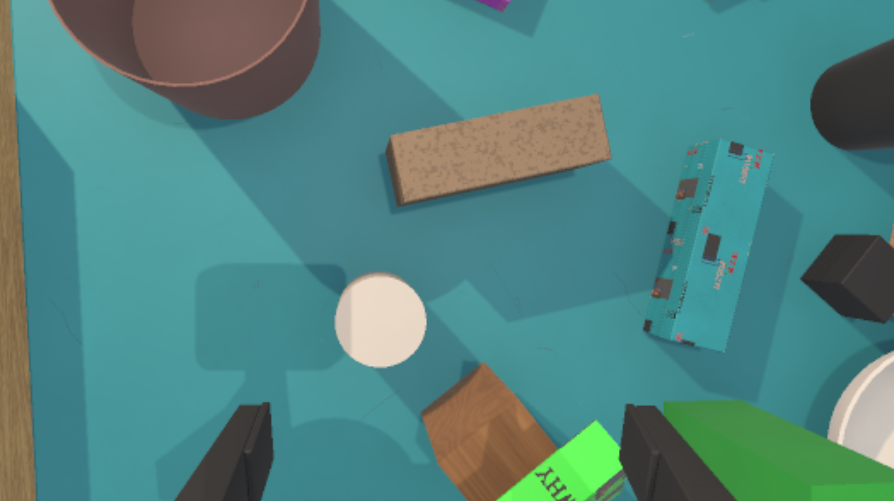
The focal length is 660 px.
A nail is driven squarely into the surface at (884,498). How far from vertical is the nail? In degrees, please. 0 deg.
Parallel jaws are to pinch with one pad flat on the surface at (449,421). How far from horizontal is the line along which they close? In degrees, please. 0 deg.
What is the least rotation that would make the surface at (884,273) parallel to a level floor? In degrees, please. 0 deg.
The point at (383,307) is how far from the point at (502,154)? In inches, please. 4.1 inches.
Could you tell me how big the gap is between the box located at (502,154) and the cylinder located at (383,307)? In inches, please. 1.6 inches.
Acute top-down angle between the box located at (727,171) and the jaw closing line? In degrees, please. 76 deg.
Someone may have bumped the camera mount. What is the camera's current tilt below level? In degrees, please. 82 deg.
